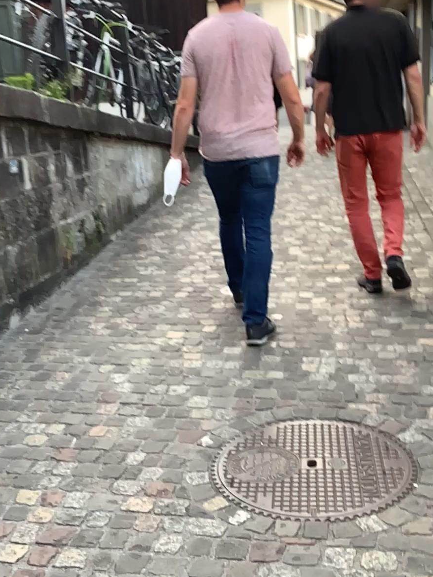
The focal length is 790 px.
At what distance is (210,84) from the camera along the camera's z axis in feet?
12.5

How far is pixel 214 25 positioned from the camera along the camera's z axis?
385cm

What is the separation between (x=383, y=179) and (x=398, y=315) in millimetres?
794

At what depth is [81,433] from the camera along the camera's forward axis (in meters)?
3.18

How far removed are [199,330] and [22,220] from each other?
1.35 m

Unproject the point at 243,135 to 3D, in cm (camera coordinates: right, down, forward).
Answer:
(13, -75, 386)

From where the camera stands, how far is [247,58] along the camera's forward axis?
3.81 m

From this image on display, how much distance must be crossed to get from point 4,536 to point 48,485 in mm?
319

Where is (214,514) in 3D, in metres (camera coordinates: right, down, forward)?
(-0.01, 0.74, 2.56)

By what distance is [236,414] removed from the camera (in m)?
3.25

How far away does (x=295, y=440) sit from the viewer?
3.01 m

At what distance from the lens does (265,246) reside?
4106 millimetres

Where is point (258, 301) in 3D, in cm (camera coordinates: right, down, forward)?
(22, 7, 410)

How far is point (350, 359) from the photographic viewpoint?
12.2 feet

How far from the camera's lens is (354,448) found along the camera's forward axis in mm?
2925

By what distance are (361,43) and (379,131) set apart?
495 mm
